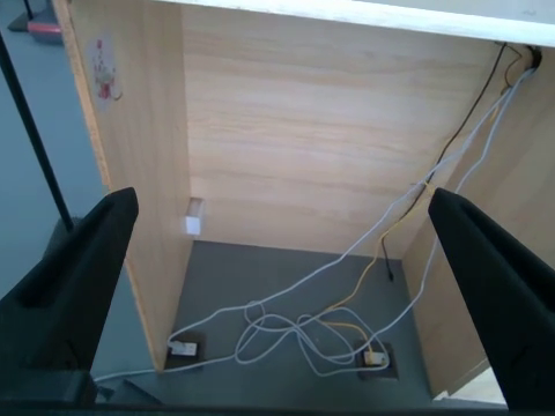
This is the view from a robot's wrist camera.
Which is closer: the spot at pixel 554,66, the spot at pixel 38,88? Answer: The spot at pixel 554,66
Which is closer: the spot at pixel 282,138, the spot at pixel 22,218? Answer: The spot at pixel 282,138
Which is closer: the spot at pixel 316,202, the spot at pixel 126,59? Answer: The spot at pixel 126,59
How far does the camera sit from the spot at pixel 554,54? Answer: 77.4 centimeters
